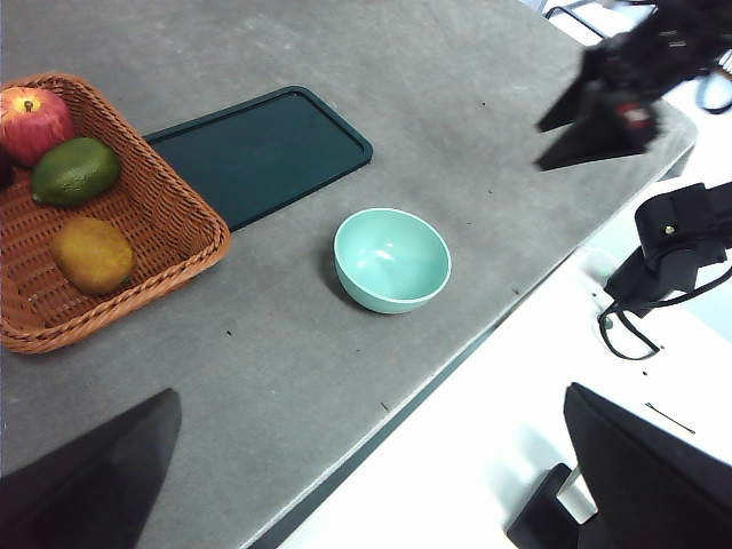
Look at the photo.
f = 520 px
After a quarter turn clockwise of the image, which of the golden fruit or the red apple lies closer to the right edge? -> the red apple
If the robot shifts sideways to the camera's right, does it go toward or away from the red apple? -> away from
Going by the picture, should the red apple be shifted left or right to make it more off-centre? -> left
